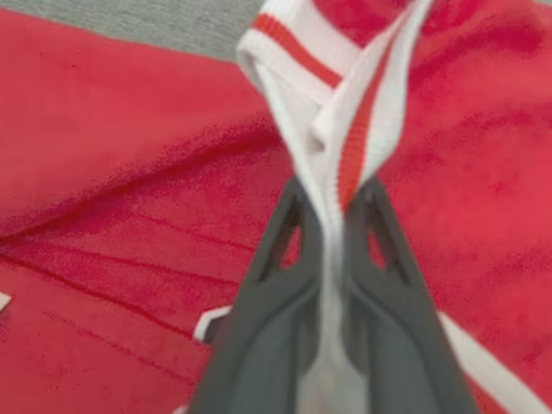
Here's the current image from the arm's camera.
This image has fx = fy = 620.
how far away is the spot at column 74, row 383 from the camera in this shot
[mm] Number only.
185

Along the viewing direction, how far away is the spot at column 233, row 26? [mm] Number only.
224

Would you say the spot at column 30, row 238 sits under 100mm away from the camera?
no

